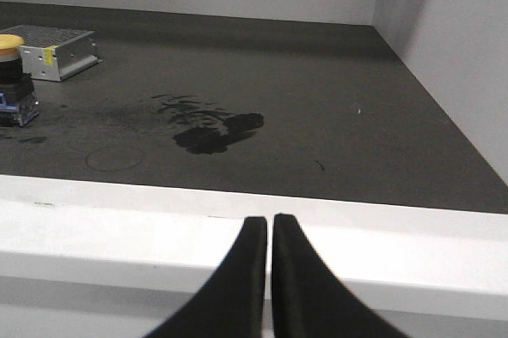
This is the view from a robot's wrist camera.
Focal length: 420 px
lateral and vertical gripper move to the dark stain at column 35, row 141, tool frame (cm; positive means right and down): -20, 6
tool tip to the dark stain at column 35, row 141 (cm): 32
